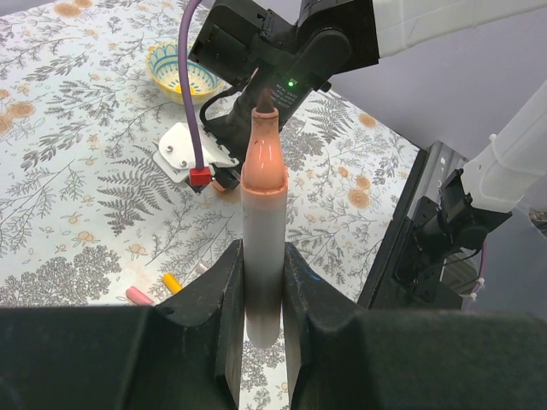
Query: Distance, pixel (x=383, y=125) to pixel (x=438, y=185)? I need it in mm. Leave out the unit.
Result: 164
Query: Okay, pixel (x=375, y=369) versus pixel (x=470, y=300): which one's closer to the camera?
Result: pixel (x=375, y=369)
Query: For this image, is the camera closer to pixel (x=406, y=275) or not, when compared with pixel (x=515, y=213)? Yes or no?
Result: Yes
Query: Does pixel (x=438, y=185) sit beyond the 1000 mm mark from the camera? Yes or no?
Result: No
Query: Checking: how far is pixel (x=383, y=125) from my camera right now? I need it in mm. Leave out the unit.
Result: 699
